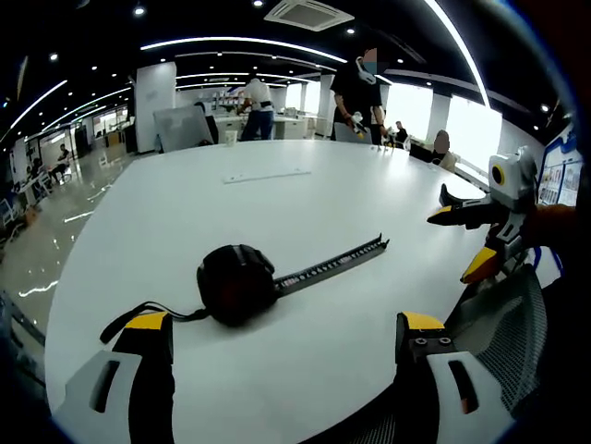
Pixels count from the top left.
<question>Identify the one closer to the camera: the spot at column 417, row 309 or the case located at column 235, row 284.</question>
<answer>the case located at column 235, row 284</answer>
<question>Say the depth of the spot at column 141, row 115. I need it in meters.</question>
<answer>3.081 metres</answer>
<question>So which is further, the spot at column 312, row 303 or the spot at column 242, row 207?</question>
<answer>the spot at column 242, row 207</answer>
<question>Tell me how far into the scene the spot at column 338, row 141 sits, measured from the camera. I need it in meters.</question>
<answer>1.415 metres</answer>
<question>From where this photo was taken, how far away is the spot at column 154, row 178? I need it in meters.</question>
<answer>0.568 metres</answer>
